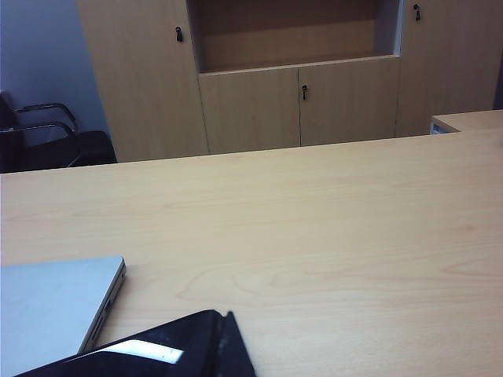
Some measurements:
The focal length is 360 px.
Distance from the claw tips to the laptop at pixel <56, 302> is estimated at 30.4 centimeters.
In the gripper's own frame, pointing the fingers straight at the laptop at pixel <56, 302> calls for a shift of 17.9 centimeters left and 18.4 centimeters down.
